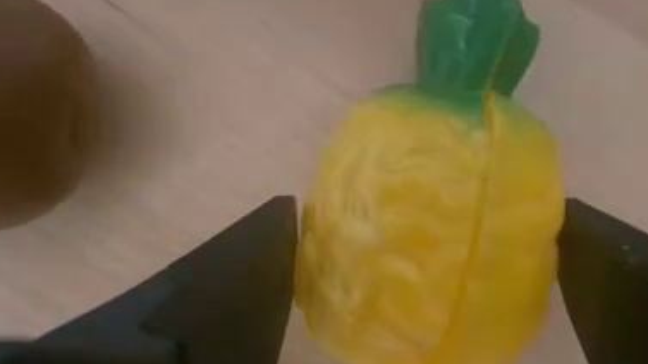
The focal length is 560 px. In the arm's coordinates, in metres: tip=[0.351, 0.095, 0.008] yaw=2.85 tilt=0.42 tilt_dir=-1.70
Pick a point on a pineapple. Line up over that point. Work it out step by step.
Pineapple: at (428, 249)
Where the gripper would land: (437, 218)
Offset right in the picture ≈ -0.002 m
Offset up in the picture ≈ -0.004 m
Picture right, in the arm's axes = (cos(yaw), sin(yaw)) = (cos(2.85), sin(2.85)) = (-0.958, 0.287)
Picture up, in the arm's axes = (-sin(yaw), cos(yaw)) = (-0.287, -0.958)
Move = offset right × picture right + offset up × picture up = -0.002 × (-0.958, 0.287) + (-0.004) × (-0.287, -0.958) = (0.003, 0.003) m
New position = tip + move = (0.351, 0.095) + (0.003, 0.003) = (0.354, 0.098) m
Distance to move = √(0.003² + 0.003²) = 0.004 m
Lined up already (within 0.02 m)? 0.004 < 0.02, so yes
